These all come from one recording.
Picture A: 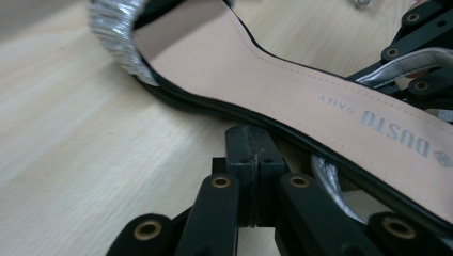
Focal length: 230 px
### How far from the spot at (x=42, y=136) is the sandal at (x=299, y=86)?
approx. 0.130 meters

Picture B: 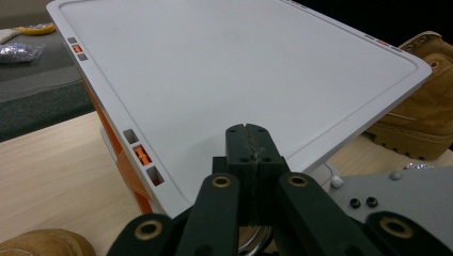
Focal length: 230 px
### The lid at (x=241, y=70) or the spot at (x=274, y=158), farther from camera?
the lid at (x=241, y=70)

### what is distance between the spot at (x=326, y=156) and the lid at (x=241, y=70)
approx. 0.086 meters

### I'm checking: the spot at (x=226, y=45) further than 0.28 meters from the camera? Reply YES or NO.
NO

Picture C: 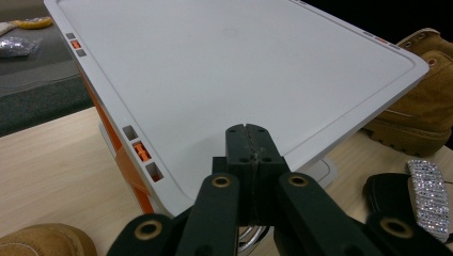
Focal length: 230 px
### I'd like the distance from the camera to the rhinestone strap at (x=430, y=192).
approx. 0.269 meters

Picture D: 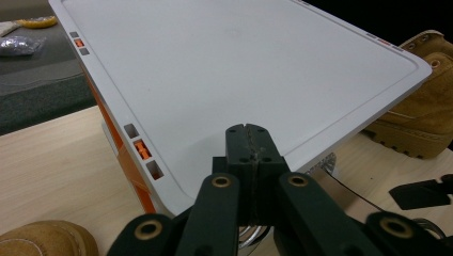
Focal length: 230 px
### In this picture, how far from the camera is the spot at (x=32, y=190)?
approx. 0.262 meters

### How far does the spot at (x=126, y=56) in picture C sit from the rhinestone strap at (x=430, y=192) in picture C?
approx. 0.350 meters

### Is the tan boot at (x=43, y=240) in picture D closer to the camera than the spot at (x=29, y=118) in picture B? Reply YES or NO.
YES

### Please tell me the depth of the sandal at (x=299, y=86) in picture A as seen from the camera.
approx. 0.123 meters

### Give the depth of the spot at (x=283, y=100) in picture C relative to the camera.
approx. 0.149 meters

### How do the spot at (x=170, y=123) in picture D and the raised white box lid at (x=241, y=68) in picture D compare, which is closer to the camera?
the spot at (x=170, y=123) in picture D

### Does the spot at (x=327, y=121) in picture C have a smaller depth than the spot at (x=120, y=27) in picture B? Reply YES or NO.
YES

